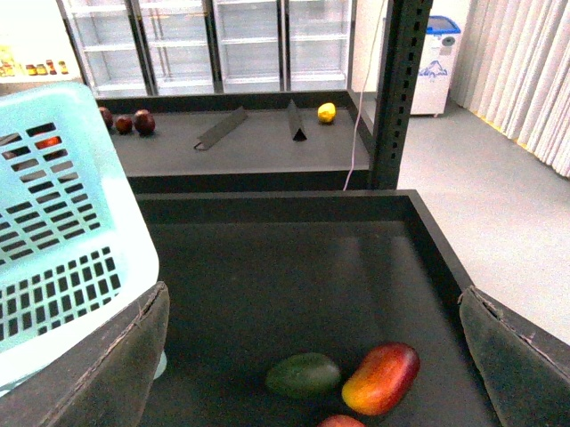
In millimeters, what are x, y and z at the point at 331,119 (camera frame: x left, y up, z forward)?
(-181, 382, 1375)

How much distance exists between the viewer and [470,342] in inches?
3.73

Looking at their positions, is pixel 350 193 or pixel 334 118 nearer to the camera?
pixel 350 193

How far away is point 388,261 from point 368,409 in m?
0.34

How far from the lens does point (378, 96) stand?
0.75m

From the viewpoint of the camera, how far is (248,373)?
51.0 centimetres

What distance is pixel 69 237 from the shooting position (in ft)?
1.43

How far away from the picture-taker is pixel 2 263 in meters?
0.42

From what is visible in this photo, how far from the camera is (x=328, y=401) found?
469 millimetres

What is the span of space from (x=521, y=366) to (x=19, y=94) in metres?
0.43

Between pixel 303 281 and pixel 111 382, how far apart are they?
61.2 cm

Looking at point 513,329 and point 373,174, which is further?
point 373,174

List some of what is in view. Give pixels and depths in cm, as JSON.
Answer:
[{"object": "green fruit", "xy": [303, 376], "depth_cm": 45.8}]

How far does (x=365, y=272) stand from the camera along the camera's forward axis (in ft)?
2.27

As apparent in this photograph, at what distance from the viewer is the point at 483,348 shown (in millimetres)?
89

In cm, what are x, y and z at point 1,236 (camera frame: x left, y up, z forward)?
(31.5, -2.0, 39.0)

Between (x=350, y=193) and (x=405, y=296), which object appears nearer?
(x=405, y=296)
